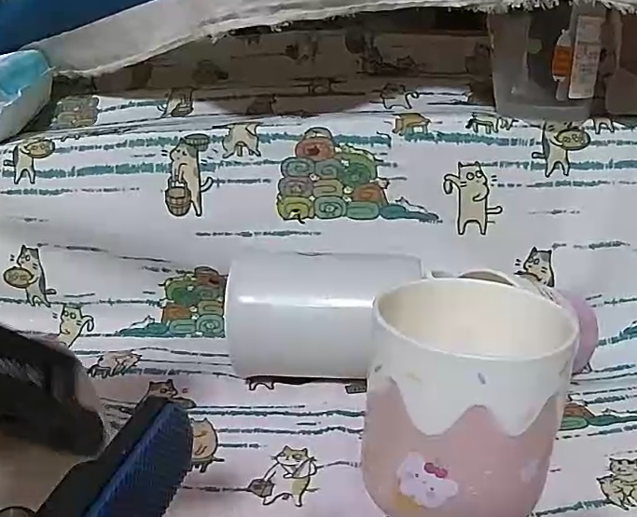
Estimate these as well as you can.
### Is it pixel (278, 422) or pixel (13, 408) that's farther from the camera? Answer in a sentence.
Pixel (278, 422) is the more distant one.

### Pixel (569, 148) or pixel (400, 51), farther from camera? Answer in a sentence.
I think pixel (400, 51).

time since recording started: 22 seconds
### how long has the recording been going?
it's been going for 22 seconds.

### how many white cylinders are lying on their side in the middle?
there's one.

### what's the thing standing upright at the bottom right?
a pink and white cup

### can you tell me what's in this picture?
a pink and white cup stands beside a white cylinder lying on its side, on a cloth printed with cartoon cats, with dark gripper parts at the lower left.

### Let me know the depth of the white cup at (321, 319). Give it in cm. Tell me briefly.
Somewhere near 31.8 cm.

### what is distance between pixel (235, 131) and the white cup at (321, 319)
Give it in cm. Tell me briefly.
14.7 cm or so.

